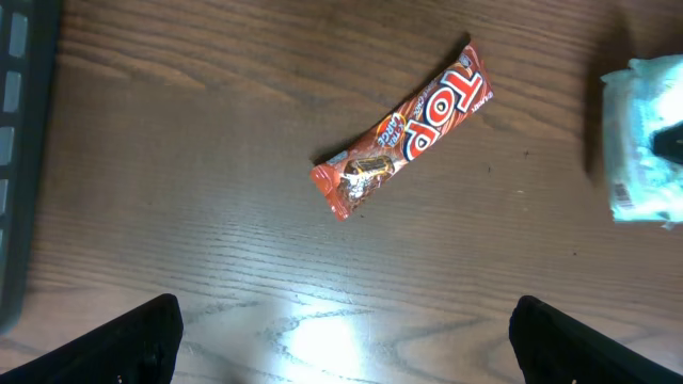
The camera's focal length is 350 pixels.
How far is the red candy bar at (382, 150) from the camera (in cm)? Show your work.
Real size ≈ 16.8 cm
Edges: (325, 196), (484, 70)
Apparent size = √((484 - 325)² + (196 - 70)²) = 203 px
Distance from the camera = focal length · real size / apparent size = 350 · 16.8 / 203 = 29.0 cm
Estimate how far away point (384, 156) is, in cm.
28.4
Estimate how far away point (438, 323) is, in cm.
33.6
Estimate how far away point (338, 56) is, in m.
0.291
